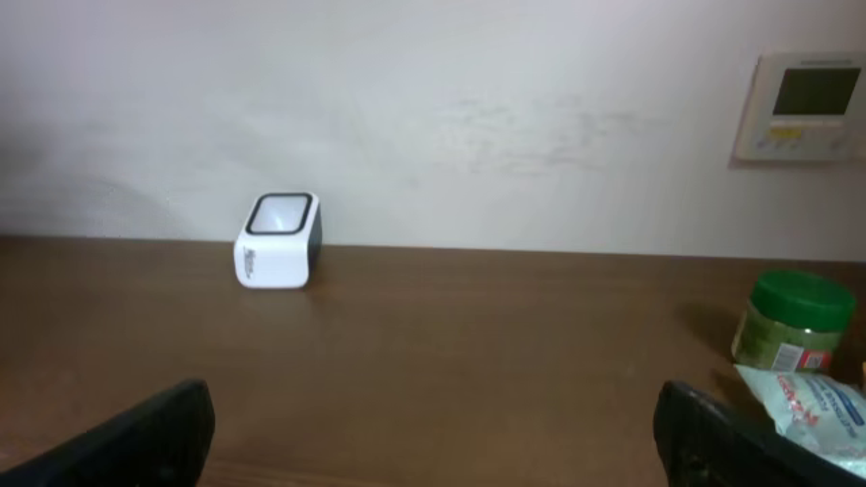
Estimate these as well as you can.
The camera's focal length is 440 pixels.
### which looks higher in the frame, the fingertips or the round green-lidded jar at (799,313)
The round green-lidded jar at (799,313).

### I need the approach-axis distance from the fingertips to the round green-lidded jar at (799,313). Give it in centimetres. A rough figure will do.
~22 cm.

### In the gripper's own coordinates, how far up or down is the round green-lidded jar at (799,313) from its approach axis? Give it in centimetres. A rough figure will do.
Down: 12 cm.

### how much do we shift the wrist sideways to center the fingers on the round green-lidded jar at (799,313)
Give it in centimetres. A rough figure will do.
Right: 29 cm.

